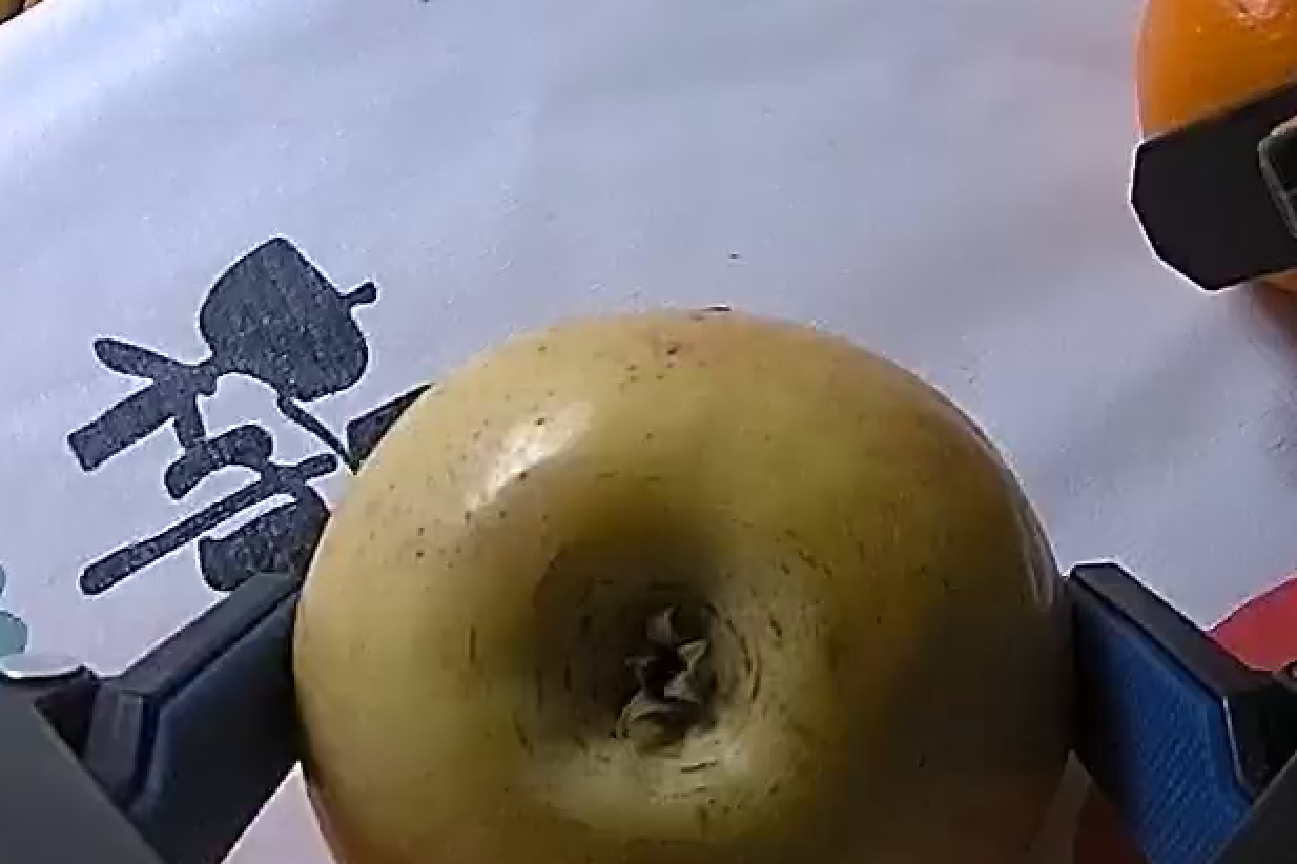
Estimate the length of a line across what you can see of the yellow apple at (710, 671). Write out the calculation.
True size ≈ 6.3 cm
Edge pixels: (295, 671), (1068, 671)
Size in pixels = 1068 − 295 = 773 px
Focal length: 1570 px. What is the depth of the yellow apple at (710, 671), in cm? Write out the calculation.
Distance from the camera = focal length × true size ÷ size in pixels = 1570 × 6.3 ÷ 773 = 12.8 cm
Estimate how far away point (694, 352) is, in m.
0.12
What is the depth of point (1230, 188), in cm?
16.5
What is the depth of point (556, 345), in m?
0.13
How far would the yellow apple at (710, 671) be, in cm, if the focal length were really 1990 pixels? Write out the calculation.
Distance from the camera = focal length × true size ÷ size in pixels = 1990 × 6.3 ÷ 773 = 16.2 cm
